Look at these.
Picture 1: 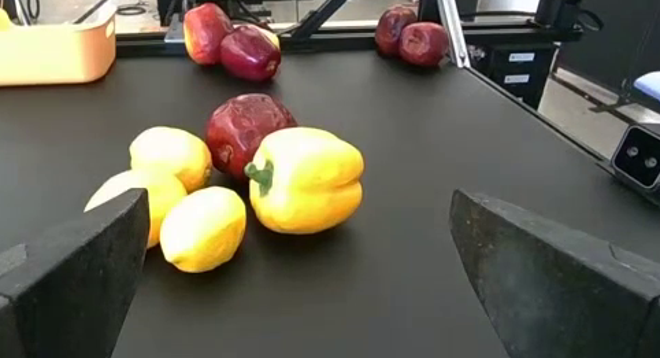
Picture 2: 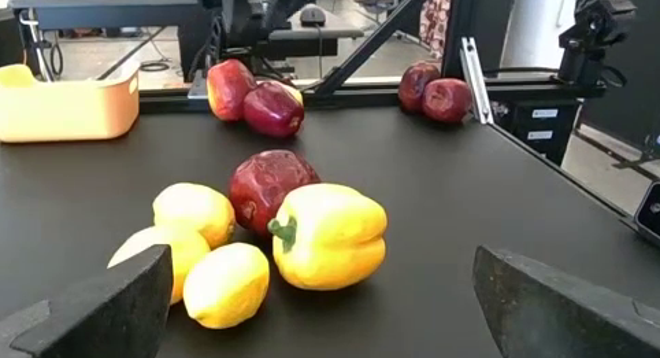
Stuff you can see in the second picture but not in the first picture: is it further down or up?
up

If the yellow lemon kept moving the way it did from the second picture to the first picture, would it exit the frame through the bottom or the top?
the top

